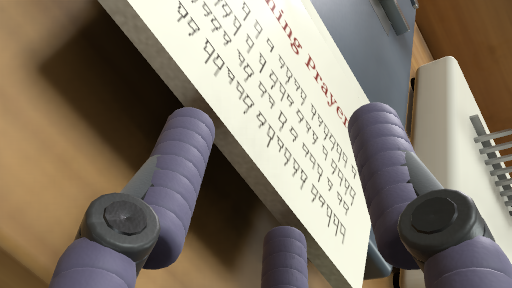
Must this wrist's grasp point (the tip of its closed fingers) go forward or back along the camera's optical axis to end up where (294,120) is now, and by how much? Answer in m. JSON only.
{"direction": "forward", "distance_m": 0.049}

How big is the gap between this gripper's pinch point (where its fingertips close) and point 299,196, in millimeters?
39

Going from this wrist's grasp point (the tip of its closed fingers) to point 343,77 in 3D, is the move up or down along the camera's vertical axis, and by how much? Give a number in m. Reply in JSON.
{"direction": "up", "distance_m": 0.045}

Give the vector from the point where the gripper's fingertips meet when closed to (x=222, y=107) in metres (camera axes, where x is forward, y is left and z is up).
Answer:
(0.015, 0.017, 0.024)

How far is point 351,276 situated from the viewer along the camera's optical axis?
0.181 meters

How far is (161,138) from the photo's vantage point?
0.117m

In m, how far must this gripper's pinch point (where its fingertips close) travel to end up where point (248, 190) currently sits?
0.079

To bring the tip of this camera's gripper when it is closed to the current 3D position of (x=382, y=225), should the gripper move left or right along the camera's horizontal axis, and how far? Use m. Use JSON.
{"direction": "right", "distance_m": 0.017}

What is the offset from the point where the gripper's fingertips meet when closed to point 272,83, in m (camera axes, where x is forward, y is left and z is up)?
(0.043, 0.001, 0.035)

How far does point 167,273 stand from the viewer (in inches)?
6.26

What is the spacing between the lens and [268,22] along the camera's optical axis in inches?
7.20

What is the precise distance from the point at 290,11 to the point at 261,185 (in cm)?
8.4

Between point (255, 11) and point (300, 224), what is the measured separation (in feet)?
0.263

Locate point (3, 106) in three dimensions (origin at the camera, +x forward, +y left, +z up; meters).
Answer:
(0.129, 0.069, 0.010)

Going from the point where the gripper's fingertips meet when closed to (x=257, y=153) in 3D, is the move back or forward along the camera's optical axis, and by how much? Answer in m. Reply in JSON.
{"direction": "forward", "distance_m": 0.024}

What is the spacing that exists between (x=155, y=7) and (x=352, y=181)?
0.377ft

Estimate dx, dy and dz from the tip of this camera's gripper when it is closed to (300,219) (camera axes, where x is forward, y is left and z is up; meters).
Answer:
(0.034, -0.008, -0.013)

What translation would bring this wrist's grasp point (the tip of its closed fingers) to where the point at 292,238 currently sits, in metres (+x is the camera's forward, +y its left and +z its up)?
(0.017, -0.004, -0.016)

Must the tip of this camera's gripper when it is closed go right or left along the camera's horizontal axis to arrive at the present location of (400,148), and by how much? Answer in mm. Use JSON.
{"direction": "right", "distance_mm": 25}

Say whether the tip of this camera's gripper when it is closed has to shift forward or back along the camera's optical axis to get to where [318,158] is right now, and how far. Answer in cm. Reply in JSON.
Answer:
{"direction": "forward", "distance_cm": 5.6}
